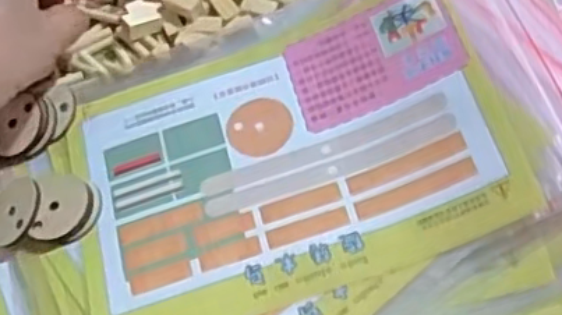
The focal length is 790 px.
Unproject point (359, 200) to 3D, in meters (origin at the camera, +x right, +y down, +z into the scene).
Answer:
(0.037, 0.020, 0.370)

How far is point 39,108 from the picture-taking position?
0.420 metres

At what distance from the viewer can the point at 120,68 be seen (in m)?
0.444

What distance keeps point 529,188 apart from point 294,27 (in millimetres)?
155

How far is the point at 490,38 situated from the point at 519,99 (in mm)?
37

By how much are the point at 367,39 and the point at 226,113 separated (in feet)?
0.269

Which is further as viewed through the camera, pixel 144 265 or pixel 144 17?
pixel 144 17

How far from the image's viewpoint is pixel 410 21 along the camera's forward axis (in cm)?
39.4

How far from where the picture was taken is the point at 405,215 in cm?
36.0

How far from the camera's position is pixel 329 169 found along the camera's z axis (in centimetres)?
38.1

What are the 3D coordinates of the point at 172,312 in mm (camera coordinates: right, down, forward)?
(-49, 71, 363)

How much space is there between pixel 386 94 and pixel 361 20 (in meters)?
0.046

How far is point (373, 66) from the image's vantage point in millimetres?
396

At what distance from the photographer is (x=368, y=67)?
39.7cm

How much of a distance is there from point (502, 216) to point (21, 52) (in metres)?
0.224

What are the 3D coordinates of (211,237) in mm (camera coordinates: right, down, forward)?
(-32, 38, 377)

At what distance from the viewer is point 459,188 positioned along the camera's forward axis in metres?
0.355

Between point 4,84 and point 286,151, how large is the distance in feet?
0.432

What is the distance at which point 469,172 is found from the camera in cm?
35.6
